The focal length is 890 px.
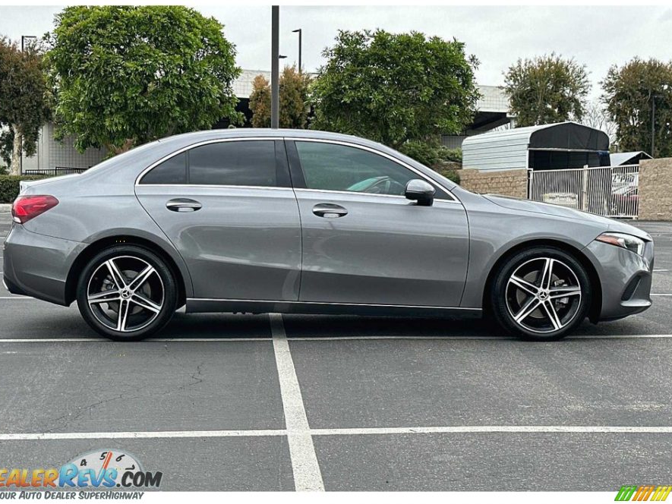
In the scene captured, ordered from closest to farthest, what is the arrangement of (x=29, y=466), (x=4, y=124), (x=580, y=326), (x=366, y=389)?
(x=29, y=466), (x=366, y=389), (x=580, y=326), (x=4, y=124)

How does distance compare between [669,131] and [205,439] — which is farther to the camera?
[669,131]

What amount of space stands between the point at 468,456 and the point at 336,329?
3.34 m

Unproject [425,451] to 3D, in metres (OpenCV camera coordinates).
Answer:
(0.42, 0.93, 4.14)

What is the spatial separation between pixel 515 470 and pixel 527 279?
305cm

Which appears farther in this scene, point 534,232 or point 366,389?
point 534,232

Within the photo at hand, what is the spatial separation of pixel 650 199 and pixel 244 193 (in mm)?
24601

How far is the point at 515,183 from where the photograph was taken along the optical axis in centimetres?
3511

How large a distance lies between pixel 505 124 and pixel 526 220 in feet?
222

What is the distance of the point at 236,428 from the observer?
450cm

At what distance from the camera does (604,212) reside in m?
29.8

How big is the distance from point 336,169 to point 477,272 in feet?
4.37

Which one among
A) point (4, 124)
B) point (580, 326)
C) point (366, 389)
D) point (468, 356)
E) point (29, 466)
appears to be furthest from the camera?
point (4, 124)

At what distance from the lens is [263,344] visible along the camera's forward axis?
6706mm

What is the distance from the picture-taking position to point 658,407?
4.93 meters

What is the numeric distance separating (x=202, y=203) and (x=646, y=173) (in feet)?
81.3

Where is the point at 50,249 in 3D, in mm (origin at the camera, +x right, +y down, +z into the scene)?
(-2127, -20, 6584)

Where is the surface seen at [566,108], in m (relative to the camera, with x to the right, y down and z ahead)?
(14.64, -9.08, 56.27)

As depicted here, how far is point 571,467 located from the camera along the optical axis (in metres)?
3.92

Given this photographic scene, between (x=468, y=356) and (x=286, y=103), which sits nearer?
(x=468, y=356)

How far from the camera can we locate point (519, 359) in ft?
20.4

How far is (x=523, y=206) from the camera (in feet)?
22.5

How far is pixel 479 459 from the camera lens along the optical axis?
402cm
